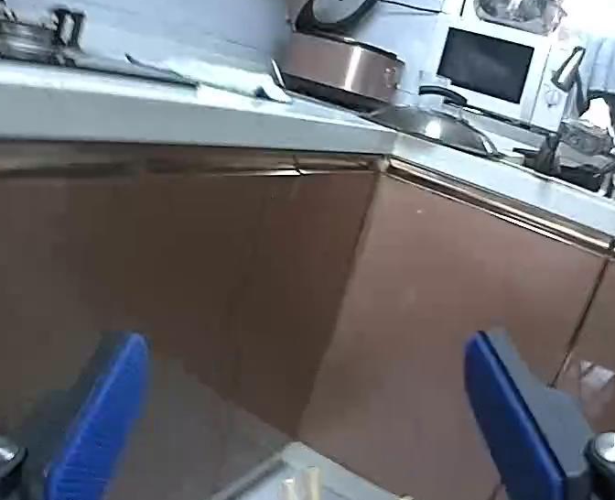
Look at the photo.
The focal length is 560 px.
- closest between the surface at 258,1 and the surface at 24,221: the surface at 24,221
- the rice cooker @ 343,67 depth from viewpoint: 1358 mm
- the surface at 407,385 z distance from camera: 1079 mm
- the rice cooker @ 343,67 distance from the surface at 542,412: 1354 mm
- the surface at 258,1 to the surface at 612,316 straight line: 1139 mm
- the surface at 542,412 vs the surface at 313,83 closest: the surface at 542,412
- the surface at 612,316 vs the surface at 251,142 closest: the surface at 251,142
